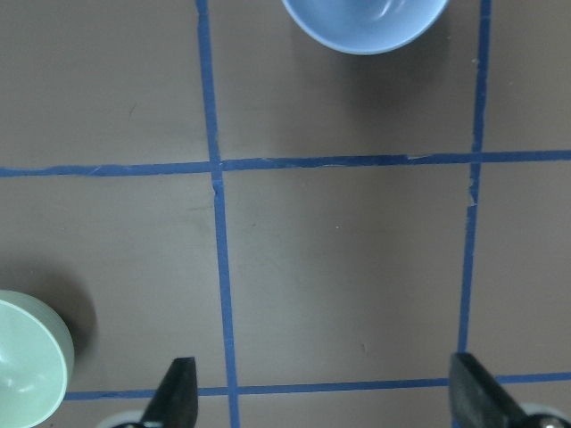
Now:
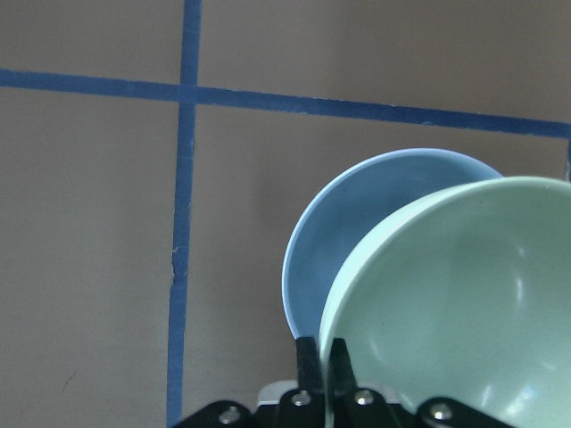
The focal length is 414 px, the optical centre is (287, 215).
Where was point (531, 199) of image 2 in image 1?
out of view
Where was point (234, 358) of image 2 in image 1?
[253, 78]
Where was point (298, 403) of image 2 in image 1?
on the gripper
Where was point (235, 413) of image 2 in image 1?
on the gripper
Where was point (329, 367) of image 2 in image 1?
on the gripper
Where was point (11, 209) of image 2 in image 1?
out of view
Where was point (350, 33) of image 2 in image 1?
out of view
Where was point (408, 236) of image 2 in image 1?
out of view
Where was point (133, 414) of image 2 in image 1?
[183, 132]
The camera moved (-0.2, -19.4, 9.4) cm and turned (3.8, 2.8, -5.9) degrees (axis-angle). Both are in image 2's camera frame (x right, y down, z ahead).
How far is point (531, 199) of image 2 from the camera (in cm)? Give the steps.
Match in image 1: out of view, so can't triangulate
Estimated depth ≈ 14.9 cm
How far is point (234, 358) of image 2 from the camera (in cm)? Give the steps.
Match in image 1: (253, 78)
Lens distortion: small
Corrected for the turn = (253, 78) rotated by (-3.8, -2.8, 5.9) degrees = (246, 104)
Shift in y = 104 − 358 = -254 px
Pixels from centre = 104 − 215 = -111 px
Depth = (focal length × move down − pixels from centre × move ahead) / shift = (414 × (-19.4) − (-111) × 9.4) / (-254) = (-8031.6 − (-1043.4)) / (-254) = -6988.2 / (-254) = 27.5 cm
